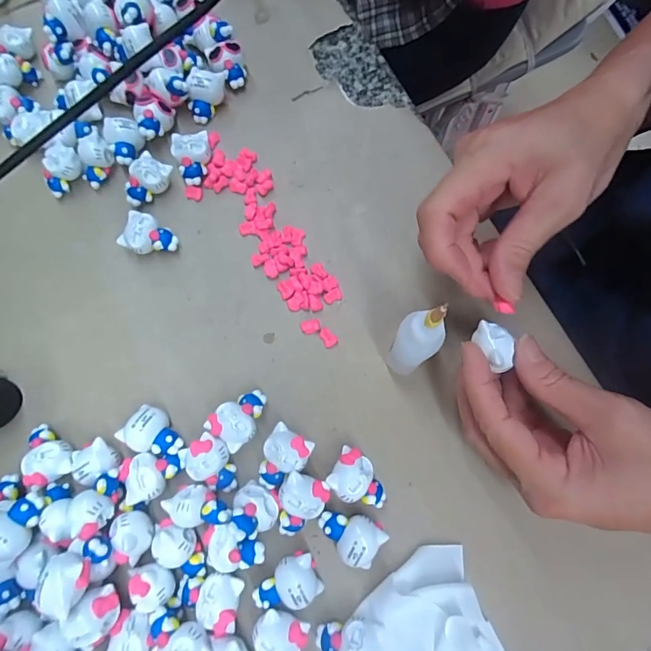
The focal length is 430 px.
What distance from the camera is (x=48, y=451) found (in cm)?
24.1

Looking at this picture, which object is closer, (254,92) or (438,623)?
(438,623)

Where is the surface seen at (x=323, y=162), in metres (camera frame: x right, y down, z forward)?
(-0.002, -0.114, 0.299)

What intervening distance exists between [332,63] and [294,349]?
0.22 m

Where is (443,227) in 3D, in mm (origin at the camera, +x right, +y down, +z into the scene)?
(55, -45, 197)

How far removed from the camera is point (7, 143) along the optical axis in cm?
30.9

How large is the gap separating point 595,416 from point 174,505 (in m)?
0.21

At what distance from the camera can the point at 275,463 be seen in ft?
0.78

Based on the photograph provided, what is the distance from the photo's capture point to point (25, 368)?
0.27m

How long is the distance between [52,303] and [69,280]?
19 mm

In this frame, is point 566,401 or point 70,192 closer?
point 566,401

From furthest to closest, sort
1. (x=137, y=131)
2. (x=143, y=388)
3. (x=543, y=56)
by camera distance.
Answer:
(x=543, y=56) > (x=137, y=131) > (x=143, y=388)

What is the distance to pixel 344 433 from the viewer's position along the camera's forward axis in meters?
0.26

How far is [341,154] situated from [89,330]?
208 millimetres

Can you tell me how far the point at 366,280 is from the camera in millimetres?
279

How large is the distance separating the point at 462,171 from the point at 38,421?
281mm

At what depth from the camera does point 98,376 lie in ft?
0.88

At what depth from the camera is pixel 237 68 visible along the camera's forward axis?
306 millimetres

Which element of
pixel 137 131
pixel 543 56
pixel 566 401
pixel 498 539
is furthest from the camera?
pixel 543 56

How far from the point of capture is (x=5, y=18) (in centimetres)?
34.0

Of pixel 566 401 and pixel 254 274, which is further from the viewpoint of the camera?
pixel 254 274

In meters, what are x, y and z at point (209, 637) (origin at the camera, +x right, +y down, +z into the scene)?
(-0.059, 0.160, 0.218)

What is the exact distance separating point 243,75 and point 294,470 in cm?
27.6
